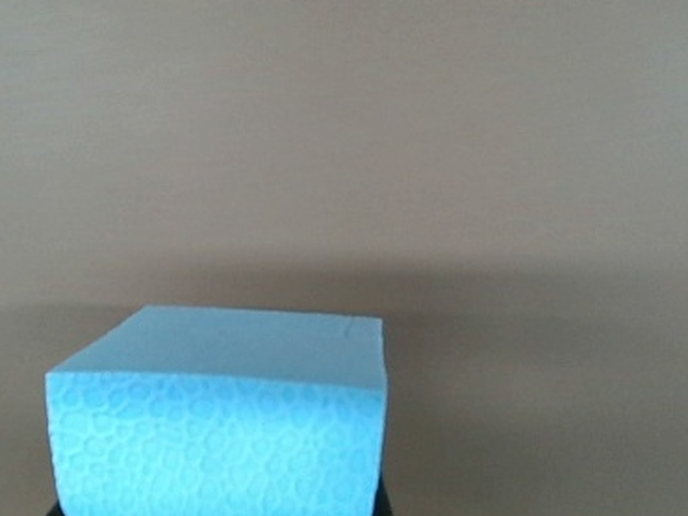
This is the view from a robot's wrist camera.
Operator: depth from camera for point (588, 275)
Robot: 25.1 centimetres
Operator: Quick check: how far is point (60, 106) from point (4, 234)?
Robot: 4.4 centimetres
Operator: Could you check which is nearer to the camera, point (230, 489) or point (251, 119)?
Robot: point (230, 489)
